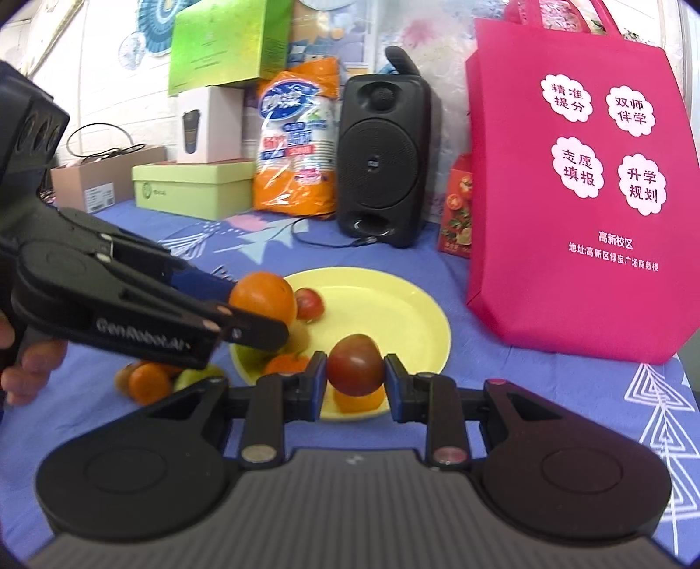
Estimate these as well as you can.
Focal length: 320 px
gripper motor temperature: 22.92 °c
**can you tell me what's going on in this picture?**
two black grippers are handling small round fruits or tomatoes around a yellow plate on a blue patterned tablecloth, with a speaker, boxes and bags behind.

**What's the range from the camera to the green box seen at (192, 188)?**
About 0.488 metres.

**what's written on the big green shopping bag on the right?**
the bag is pinkish red, with chinese text

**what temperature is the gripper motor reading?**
the gripper motor is at 22.92 °c.

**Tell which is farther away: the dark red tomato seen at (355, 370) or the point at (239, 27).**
It's the point at (239, 27).

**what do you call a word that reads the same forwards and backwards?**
it's called a palindrome.

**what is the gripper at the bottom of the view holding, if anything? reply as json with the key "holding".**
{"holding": "dark red tomato"}

